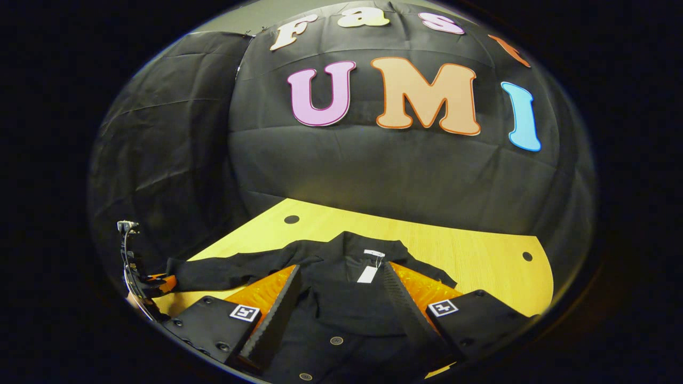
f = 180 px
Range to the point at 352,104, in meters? 0.505 meters
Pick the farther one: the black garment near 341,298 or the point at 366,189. The point at 366,189
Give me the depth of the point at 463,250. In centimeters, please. 40.0 centimeters
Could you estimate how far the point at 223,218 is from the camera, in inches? 35.3 inches
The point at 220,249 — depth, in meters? 0.427 meters
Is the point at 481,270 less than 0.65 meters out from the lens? Yep
